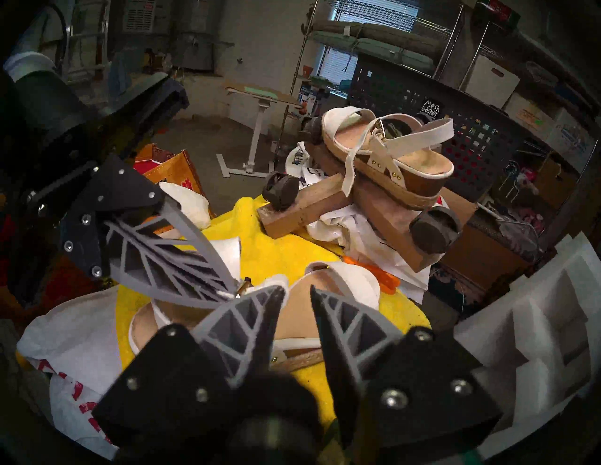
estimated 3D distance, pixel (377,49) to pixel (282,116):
1.26 meters
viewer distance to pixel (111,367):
0.15 meters
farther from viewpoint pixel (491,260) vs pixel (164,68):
pixel (164,68)
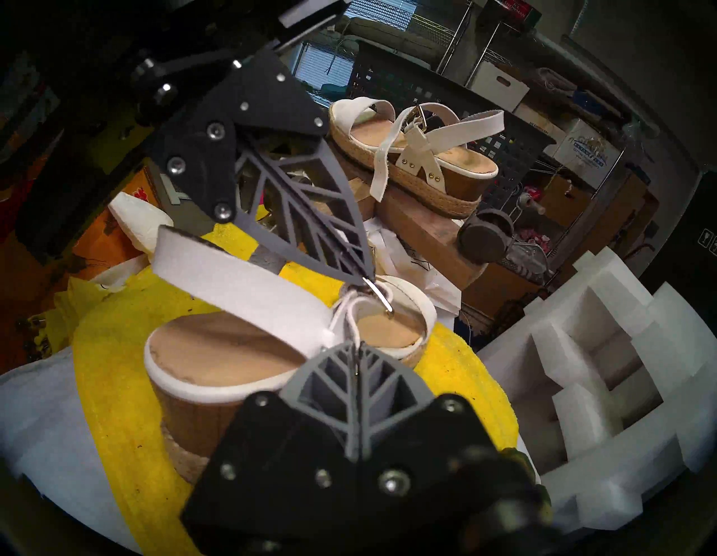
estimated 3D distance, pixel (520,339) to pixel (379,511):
1.13 meters
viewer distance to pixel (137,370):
0.13 meters
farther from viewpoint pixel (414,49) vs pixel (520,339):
pixel (414,49)
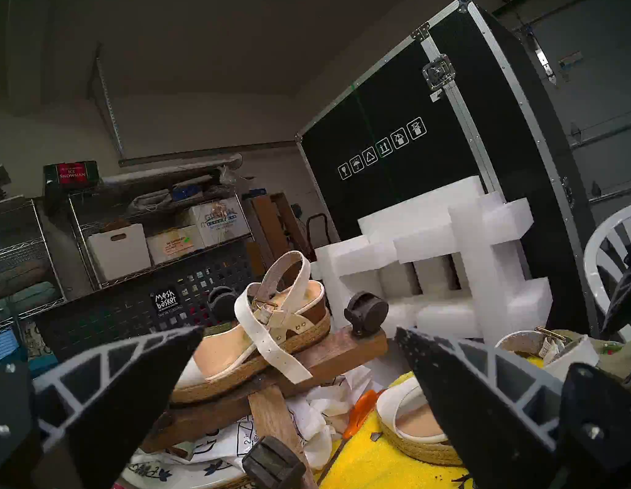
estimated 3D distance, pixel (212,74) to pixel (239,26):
0.57 meters
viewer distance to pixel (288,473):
0.22 meters
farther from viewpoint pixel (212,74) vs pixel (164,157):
pixel (212,74)
